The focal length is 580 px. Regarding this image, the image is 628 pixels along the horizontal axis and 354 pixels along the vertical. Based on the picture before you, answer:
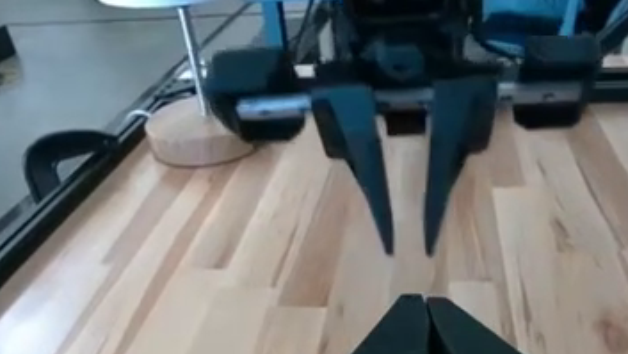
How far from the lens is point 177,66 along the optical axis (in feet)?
13.01

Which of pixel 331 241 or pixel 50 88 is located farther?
pixel 50 88

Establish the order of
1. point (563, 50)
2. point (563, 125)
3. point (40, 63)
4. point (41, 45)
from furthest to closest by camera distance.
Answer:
point (41, 45) → point (40, 63) → point (563, 125) → point (563, 50)

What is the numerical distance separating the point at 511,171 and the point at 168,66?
3679 millimetres

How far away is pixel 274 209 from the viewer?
21.75 inches

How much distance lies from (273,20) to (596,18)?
1042mm

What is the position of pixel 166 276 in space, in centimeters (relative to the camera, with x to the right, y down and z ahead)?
(-11.9, 8.2, 47.7)

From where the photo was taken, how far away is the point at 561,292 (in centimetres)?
39.7

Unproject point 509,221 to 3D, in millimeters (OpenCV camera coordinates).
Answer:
(170, 38, 486)

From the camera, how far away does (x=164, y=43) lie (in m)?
4.46

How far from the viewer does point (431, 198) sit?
258 mm

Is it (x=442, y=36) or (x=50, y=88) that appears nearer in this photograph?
(x=442, y=36)

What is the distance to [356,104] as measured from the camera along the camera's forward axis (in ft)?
0.88

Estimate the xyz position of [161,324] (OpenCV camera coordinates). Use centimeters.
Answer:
(-11.1, 10.9, 42.6)

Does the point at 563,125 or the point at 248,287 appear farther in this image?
the point at 248,287

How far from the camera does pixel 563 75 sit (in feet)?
0.88

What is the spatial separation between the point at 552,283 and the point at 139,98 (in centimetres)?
333.2

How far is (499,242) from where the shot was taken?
45.9 cm

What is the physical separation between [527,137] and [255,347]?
393 mm

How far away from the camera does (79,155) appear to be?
655 mm

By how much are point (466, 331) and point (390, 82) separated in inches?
8.37

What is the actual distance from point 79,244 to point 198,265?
0.417 feet

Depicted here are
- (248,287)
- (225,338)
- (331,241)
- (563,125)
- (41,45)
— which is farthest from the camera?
(41,45)
